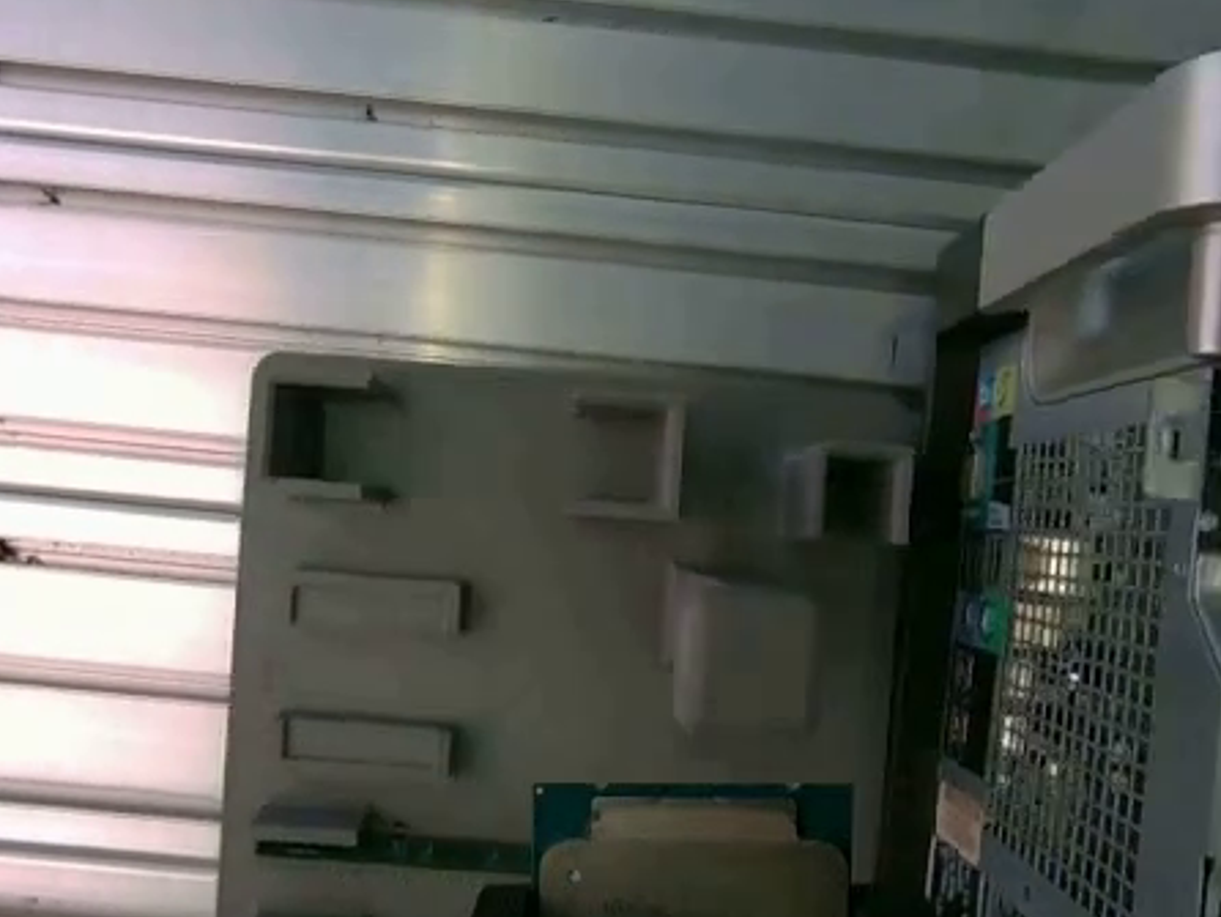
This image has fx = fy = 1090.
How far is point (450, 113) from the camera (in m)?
0.365
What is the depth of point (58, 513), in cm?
36.0
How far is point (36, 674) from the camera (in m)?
0.361
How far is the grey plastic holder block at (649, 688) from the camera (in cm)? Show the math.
Physical size ≈ 21.5 cm
Edges: (233, 662), (886, 704)
Apparent size = sqrt((886 - 233)^2 + (704 - 662)^2) = 654 px
Distance = focal length * physical size / apparent size = 1090 * 21.5 / 654 = 35.8 cm
